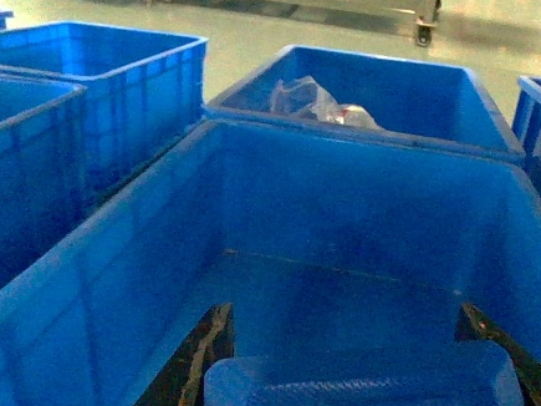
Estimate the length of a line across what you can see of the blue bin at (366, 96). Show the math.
Real span ≈ 35.0 cm
Endpoints: (245, 77), (503, 118)
Span in pixels = √((503 - 245)² + (118 - 77)²) = 261 px
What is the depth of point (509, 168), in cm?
48.6
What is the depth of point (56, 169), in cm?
55.6
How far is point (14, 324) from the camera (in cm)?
24.6
